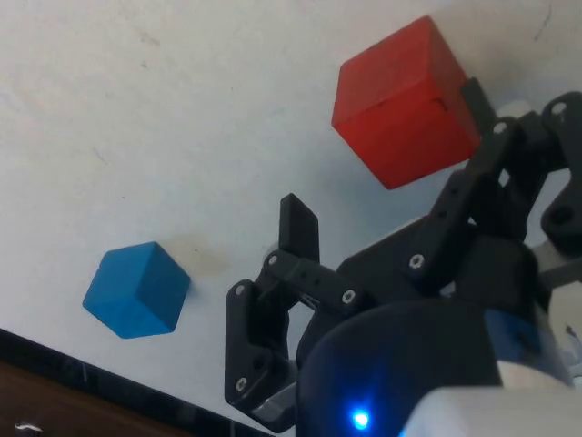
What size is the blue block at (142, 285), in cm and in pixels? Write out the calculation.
Actual size ≈ 7.5 cm
Edges: (118, 335), (161, 246)
Size in the image = √((161 - 118)² + (335 - 246)²) = 99 px
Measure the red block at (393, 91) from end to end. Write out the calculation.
Actual size ≈ 6.8 cm
Edges: (368, 48), (440, 169)
Size in the image = √((440 - 368)² + (169 - 48)²) = 141 px
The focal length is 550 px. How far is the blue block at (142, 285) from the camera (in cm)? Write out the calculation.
Depth = focal length · actual size / size in the image = 550 · 7.5 / 99 = 41.7 cm
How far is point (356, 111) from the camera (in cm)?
24.0
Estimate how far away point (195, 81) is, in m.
0.30
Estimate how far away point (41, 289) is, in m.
0.49
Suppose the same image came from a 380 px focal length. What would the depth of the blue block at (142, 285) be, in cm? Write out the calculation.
Depth = focal length · actual size / size in the image = 380 · 7.5 / 99 = 28.8 cm
